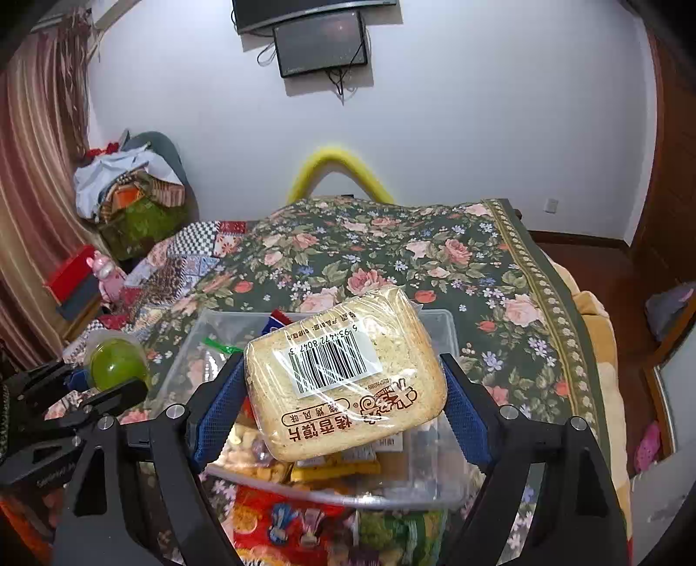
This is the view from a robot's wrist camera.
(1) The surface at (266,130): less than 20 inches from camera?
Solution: no
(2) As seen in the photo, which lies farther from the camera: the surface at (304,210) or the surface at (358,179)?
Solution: The surface at (358,179) sits farther back.
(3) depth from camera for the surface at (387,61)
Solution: 33.9 inches from the camera.
